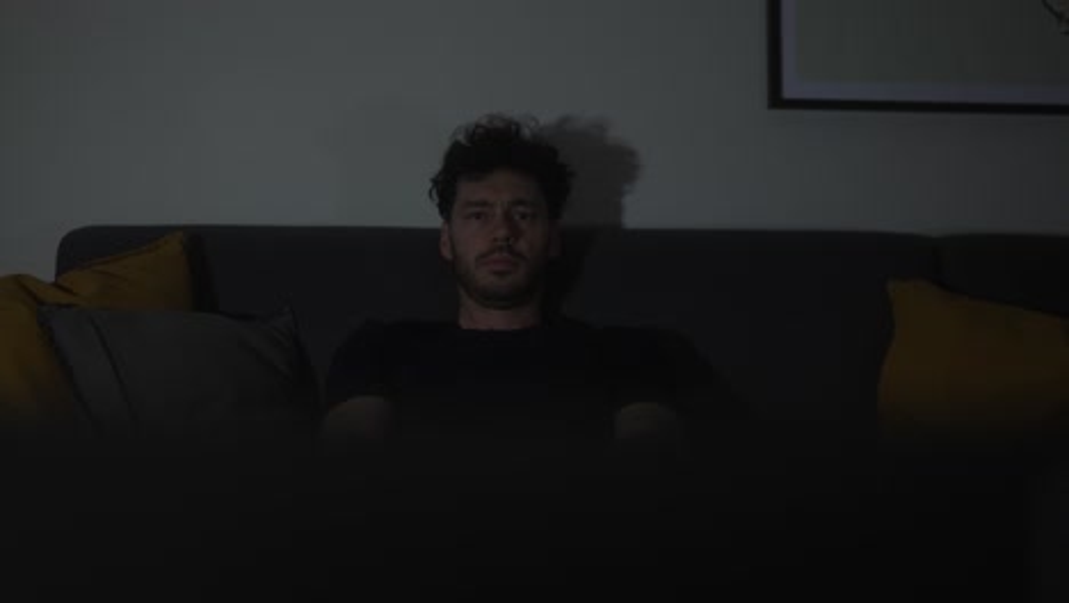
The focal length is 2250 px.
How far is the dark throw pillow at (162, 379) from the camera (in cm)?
273.1
